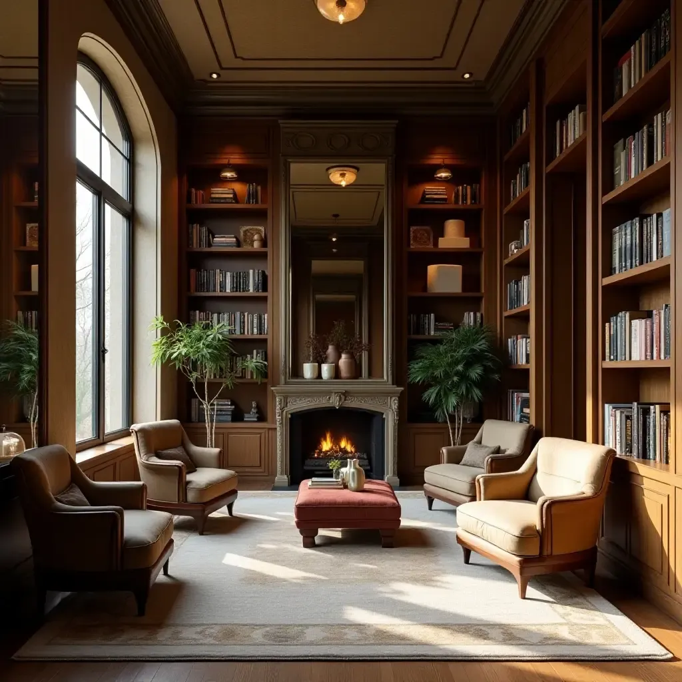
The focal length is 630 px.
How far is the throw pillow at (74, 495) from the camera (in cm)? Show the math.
Endpoints: (70, 484), (87, 506)
Actual size ≈ 16.6 cm
Size in pixels = √((87 − 70)² + (506 − 484)²) = 28 px
Depth = focal length × actual size ÷ size in pixels = 630 × 16.6 ÷ 28 = 373.5 cm
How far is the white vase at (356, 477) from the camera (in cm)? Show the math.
Endpoints: (355, 458), (355, 491)
Actual size ≈ 26.5 cm
Size in pixels = 491 − 458 = 33 px
Depth = focal length × actual size ÷ size in pixels = 630 × 26.5 ÷ 33 = 505.9 cm
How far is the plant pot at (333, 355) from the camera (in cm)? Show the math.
Endpoints: (332, 343), (332, 364)
Actual size ≈ 24.2 cm
Size in pixels = 364 − 343 = 21 px
Depth = focal length × actual size ÷ size in pixels = 630 × 24.2 ÷ 21 = 726.0 cm
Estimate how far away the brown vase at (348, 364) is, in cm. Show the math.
Endpoints: (347, 352), (347, 379)
Actual size ≈ 31.7 cm
Size in pixels = 379 − 352 = 27 px
Depth = focal length × actual size ÷ size in pixels = 630 × 31.7 ÷ 27 = 739.7 cm
